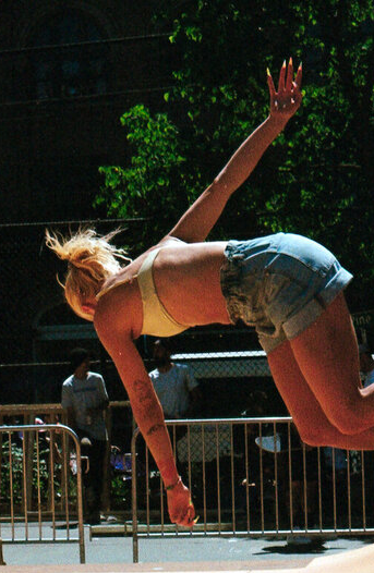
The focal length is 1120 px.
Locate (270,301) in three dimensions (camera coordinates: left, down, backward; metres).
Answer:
(-0.28, 0.05, -3.79)

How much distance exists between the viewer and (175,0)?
20.9 m

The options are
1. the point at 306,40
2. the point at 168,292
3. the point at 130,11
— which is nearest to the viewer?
the point at 168,292

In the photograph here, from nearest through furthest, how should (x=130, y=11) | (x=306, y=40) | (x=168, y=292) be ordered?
(x=168, y=292) → (x=306, y=40) → (x=130, y=11)

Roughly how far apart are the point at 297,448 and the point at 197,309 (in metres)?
6.45

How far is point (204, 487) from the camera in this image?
33.7 ft

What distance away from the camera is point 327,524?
33.0 ft

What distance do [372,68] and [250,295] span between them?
13.0m

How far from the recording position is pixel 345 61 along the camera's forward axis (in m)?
15.7

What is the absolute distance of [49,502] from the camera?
34.1 ft

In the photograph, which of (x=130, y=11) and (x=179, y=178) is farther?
(x=130, y=11)

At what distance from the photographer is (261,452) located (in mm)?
9702

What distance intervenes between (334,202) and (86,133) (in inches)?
422

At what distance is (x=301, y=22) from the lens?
1614 centimetres

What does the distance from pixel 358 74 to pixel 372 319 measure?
4547 mm

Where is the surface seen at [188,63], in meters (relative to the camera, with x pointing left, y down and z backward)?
(-0.03, -3.34, -17.25)

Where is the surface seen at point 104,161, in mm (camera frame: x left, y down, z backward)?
(1884, -2847, -26294)

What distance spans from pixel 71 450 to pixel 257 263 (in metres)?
7.86

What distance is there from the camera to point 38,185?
2685 cm

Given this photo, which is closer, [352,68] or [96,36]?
[352,68]

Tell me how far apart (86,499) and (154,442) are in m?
7.67

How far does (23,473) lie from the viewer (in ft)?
32.9
